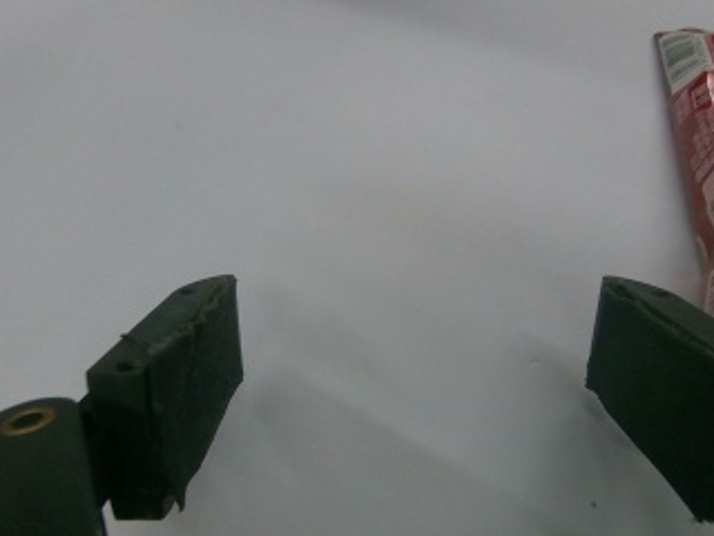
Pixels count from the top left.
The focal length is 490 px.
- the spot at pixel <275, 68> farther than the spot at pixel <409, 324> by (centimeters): 5.6
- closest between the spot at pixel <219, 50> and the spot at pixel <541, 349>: spot at pixel <541, 349>
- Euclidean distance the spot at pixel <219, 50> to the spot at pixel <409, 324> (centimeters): 13.2
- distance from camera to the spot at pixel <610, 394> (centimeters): 9.2
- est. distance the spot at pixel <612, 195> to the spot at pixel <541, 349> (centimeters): 5.4
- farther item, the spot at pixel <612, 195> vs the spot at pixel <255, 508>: spot at pixel <612, 195>
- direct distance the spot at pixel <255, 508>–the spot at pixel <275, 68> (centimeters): 14.3
